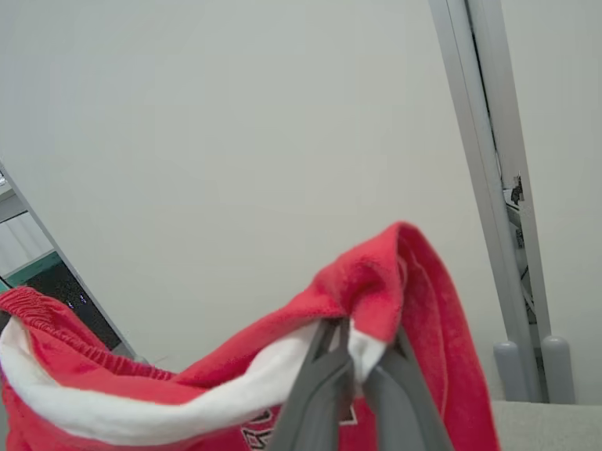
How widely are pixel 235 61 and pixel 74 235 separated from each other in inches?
25.02

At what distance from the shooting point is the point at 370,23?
479 mm

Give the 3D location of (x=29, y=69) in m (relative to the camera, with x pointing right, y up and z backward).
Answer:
(-0.493, 0.284, -0.797)

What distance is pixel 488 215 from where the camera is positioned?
495 millimetres

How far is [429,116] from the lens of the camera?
48.7cm

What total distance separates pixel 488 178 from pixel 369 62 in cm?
21.1

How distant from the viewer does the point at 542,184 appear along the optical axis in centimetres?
45.3

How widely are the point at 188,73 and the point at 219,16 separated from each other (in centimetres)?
10.4

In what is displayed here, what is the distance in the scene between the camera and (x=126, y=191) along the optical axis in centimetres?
82.0

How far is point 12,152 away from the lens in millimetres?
940

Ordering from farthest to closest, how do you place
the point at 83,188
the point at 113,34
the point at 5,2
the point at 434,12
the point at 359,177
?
1. the point at 83,188
2. the point at 5,2
3. the point at 113,34
4. the point at 359,177
5. the point at 434,12

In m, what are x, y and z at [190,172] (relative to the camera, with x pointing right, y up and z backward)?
(-0.189, 0.090, -0.719)

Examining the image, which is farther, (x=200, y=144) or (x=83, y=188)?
(x=83, y=188)

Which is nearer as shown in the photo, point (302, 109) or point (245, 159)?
point (302, 109)

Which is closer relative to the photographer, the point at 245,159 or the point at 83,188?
the point at 245,159

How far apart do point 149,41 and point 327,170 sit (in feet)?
1.10

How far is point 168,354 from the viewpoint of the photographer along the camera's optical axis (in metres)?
1.02

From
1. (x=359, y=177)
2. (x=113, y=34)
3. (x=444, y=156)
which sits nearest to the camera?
(x=444, y=156)

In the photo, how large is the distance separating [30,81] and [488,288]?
899 millimetres

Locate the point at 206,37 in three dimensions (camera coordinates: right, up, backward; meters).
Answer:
(-0.131, 0.263, -0.596)

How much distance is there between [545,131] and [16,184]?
1.09 metres

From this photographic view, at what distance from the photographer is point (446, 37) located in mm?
444

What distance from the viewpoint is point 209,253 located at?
0.79 meters
